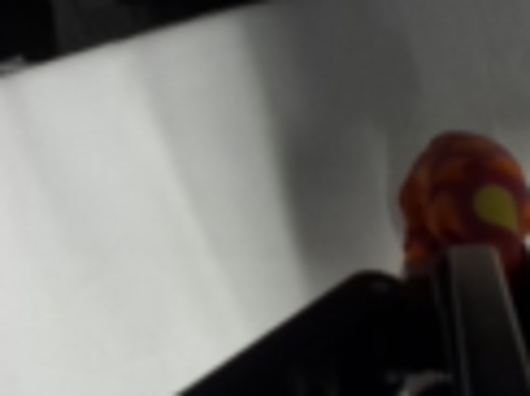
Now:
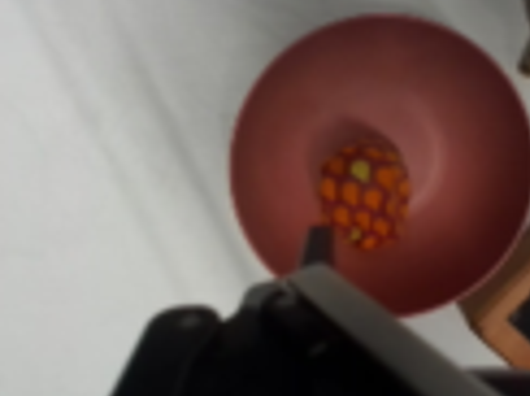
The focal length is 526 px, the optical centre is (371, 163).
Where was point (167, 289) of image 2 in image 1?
out of view
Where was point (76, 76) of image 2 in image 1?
out of view
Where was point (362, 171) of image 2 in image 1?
out of view
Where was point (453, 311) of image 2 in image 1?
out of view
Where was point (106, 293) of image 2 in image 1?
out of view
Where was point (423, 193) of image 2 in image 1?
out of view
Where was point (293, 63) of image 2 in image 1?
out of view
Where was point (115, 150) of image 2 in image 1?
out of view
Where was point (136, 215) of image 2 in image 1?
out of view
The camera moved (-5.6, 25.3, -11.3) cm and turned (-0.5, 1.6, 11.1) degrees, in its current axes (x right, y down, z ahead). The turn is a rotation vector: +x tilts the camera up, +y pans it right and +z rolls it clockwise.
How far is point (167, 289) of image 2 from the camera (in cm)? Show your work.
Match in image 1: out of view, so can't triangulate
Depth by eye ≈ 36.2 cm
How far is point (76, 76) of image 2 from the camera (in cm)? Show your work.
Match in image 1: out of view, so can't triangulate
Depth by eye ≈ 33.7 cm
